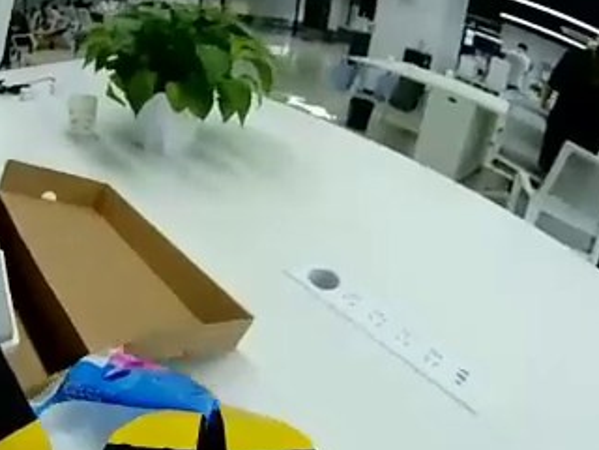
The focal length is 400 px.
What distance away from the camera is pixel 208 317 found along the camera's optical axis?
1.238 ft

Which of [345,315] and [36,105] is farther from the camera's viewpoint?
[36,105]

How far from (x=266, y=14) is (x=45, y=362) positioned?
20.380 ft

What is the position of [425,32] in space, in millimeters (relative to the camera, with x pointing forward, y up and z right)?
(4853, 2581, 1871)

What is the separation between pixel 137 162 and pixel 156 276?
0.349 m

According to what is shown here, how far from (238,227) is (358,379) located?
0.928 ft

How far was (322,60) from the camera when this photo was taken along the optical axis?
5025 mm

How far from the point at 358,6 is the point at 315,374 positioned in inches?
237.65

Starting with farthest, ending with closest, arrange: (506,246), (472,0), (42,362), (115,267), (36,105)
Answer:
(472,0) → (36,105) → (506,246) → (115,267) → (42,362)

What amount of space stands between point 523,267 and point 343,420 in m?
0.504

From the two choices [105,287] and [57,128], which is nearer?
[105,287]

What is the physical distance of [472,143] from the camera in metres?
2.998

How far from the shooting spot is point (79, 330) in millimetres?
243

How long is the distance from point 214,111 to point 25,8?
5691 millimetres

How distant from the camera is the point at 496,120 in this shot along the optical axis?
3.056m

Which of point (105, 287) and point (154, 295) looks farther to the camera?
point (154, 295)

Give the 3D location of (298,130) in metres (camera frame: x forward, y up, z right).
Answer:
(1.017, 0.245, 0.003)

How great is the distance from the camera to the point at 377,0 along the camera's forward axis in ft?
16.443

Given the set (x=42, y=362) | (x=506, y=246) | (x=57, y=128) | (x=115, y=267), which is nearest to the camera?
(x=42, y=362)

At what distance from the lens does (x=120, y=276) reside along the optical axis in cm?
37.2

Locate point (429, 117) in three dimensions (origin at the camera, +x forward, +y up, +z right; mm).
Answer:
(2957, 828, 1060)

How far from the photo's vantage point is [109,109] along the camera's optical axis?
3.038 ft

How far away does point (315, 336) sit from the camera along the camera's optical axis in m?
0.417
